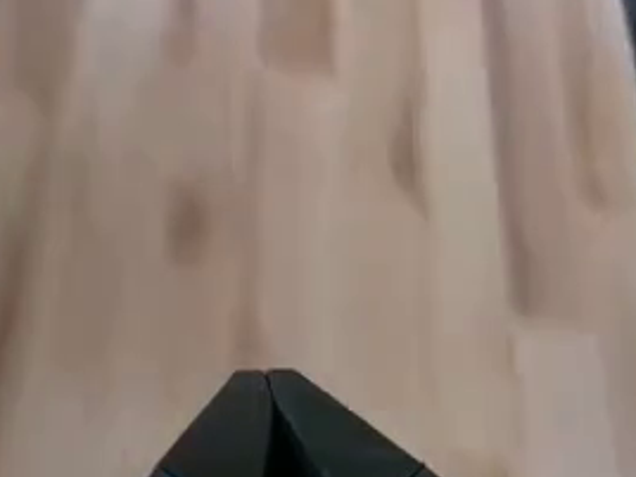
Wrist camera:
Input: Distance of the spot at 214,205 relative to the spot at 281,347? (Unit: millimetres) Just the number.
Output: 72
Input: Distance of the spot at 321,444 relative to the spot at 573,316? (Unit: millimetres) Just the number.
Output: 325
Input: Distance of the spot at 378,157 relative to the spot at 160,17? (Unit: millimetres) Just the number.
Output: 131
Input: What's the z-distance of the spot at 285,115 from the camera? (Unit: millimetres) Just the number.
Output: 385
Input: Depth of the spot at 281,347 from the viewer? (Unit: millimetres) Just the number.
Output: 328
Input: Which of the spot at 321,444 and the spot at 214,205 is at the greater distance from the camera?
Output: spot at 214,205
